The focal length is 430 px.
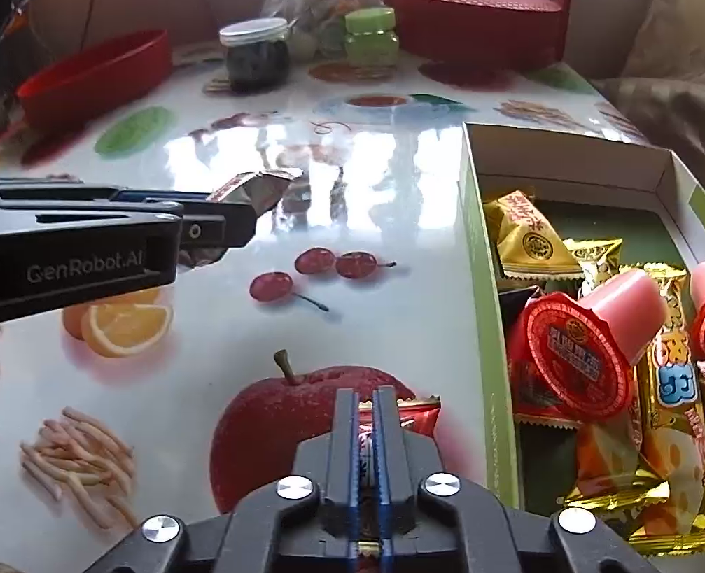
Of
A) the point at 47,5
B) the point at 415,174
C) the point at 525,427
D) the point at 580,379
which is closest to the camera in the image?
the point at 580,379

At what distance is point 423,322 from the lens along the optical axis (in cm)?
18.3

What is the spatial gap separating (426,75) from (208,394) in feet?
1.188

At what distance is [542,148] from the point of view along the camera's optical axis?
23.1 cm

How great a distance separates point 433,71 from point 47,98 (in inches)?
16.67

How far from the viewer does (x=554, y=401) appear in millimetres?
143

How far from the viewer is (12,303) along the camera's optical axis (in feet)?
0.223

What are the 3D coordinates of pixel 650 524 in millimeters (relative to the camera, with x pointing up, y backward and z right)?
(-79, -101, 99)

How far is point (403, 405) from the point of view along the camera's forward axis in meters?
0.147

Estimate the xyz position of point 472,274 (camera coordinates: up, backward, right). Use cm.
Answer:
(0.6, -19.7, 5.7)

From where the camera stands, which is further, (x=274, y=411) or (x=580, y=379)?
(x=274, y=411)

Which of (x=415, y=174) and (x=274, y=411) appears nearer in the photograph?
(x=274, y=411)

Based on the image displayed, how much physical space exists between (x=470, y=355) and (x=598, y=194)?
0.495 feet

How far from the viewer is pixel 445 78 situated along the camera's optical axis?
38.2cm

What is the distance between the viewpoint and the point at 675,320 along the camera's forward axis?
0.460ft

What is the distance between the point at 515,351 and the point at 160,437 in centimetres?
13.9

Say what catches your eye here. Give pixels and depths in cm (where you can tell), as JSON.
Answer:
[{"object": "small red-wrapped candy", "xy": [416, 415], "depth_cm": 14.3}, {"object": "green snack box", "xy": [482, 343]}]

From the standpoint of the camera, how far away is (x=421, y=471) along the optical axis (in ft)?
0.285
